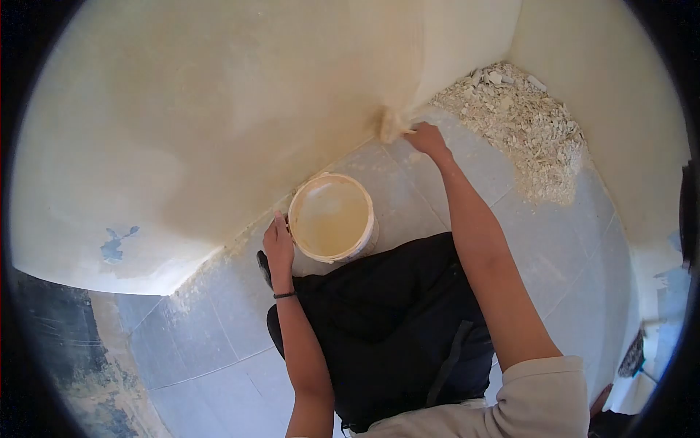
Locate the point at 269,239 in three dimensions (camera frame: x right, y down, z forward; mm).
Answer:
(-175, 46, 431)

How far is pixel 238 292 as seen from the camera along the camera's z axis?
646 mm

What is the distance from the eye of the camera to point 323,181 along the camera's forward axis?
49.1cm

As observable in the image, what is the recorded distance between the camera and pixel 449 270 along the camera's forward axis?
1.223 feet

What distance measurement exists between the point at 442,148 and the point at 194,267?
0.909 meters

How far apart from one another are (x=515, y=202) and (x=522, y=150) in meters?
0.172

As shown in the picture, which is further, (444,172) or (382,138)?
(382,138)

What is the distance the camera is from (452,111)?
2.108 feet

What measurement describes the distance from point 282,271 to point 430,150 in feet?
1.212

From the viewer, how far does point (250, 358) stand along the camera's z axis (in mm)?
584

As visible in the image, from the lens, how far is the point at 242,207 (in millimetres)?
659

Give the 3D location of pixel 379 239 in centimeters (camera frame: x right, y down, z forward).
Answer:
(6.5, 6.0, 60.8)

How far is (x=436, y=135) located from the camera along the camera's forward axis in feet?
1.437

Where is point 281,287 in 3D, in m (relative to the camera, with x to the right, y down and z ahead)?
(-0.138, 0.132, 0.390)

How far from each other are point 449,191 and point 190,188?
2.304 feet

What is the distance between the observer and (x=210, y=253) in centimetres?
69.3

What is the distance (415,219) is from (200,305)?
83.4 centimetres

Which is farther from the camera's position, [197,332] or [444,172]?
[197,332]

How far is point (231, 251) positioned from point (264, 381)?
1.540 feet

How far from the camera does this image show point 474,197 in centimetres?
34.4
